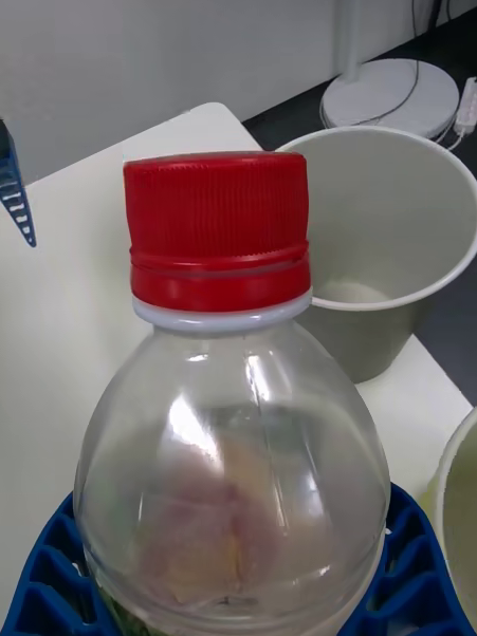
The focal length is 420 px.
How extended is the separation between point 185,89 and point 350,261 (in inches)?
60.36

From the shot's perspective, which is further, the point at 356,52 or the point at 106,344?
the point at 356,52

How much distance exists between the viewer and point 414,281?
1.567 feet

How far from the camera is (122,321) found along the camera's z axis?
621 millimetres

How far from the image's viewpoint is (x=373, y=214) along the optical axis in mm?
479

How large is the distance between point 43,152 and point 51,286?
4.085ft

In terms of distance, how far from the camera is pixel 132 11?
145.0 cm

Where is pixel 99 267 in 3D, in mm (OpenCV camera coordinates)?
(-227, -82, 682)

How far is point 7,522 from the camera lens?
495mm

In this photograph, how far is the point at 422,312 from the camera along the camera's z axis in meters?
0.343

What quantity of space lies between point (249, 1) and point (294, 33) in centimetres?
27.5

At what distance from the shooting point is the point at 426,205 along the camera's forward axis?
41.6 cm

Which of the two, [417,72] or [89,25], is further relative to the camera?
[417,72]

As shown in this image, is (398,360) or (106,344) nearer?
(398,360)

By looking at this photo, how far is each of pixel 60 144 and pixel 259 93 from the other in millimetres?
924

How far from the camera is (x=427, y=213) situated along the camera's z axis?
0.419 metres

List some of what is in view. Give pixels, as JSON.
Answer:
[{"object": "red cap", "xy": [219, 234]}]

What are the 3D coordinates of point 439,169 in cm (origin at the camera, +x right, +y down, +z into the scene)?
(18.4, -13.6, 38.2)
